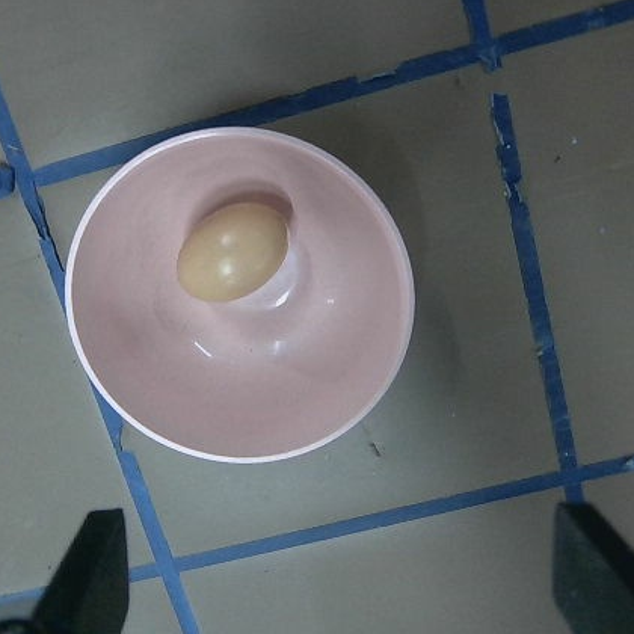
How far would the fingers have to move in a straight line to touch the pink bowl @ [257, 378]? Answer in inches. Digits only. 8
